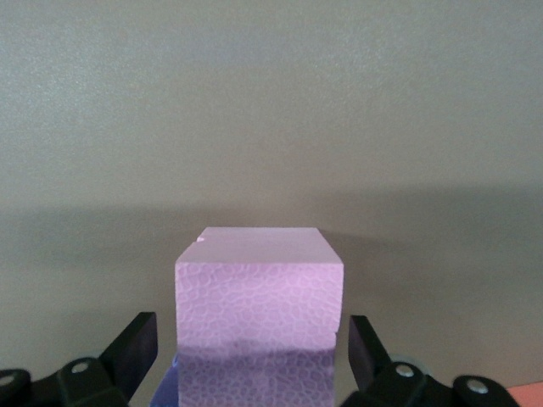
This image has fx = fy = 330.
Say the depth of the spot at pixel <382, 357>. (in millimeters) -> 116 mm
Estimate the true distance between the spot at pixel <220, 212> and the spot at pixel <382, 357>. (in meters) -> 0.100 m
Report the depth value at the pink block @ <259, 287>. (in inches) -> 4.6 in
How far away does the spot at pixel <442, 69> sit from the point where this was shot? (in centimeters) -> 16.2 cm
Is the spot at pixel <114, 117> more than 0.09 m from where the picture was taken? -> yep
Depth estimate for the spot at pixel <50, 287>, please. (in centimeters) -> 17.5 cm
